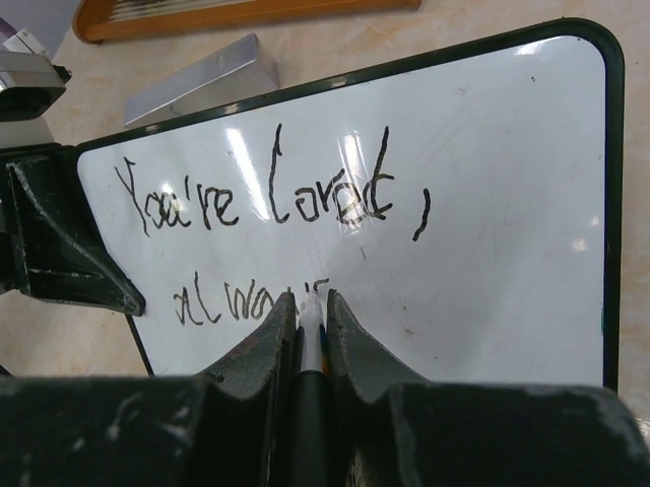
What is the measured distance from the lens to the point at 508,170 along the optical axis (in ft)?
0.533

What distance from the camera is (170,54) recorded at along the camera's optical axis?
1.635 feet

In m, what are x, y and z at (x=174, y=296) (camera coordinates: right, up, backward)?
(-0.100, -0.033, -0.264)

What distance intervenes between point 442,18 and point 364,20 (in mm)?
77

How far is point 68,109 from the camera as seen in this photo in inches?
22.19

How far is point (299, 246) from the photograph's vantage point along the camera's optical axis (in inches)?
8.39

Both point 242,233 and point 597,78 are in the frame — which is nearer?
point 597,78

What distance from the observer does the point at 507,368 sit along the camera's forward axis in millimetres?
193

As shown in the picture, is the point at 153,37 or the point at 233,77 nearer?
the point at 233,77

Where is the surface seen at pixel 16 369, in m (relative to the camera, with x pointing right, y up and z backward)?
(-0.344, -0.137, -0.439)

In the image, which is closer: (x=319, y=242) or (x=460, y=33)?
(x=319, y=242)

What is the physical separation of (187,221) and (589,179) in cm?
20.3

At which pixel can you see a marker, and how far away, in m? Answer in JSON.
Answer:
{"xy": [310, 340], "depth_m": 0.111}

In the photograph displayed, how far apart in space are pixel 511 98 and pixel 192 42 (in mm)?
452

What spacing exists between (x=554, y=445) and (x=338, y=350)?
6.4 cm

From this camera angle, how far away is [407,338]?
0.208 m

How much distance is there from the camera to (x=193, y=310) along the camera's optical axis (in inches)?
10.32

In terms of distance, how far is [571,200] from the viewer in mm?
158
